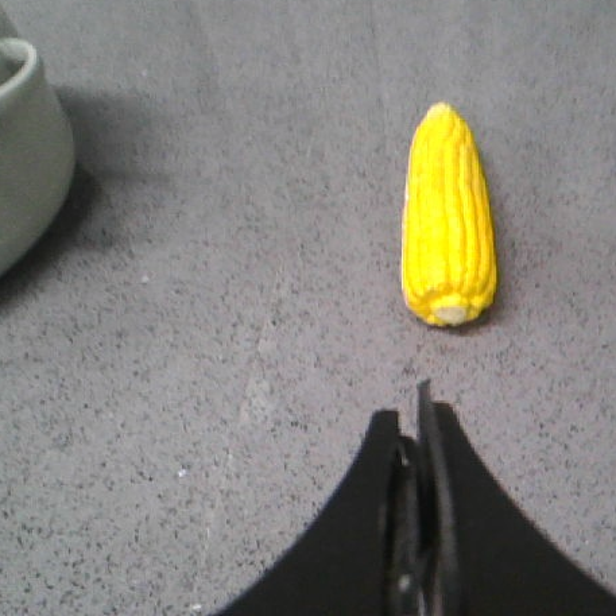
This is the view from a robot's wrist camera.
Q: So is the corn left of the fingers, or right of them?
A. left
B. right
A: B.
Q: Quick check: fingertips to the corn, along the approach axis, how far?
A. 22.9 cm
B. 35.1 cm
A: A.
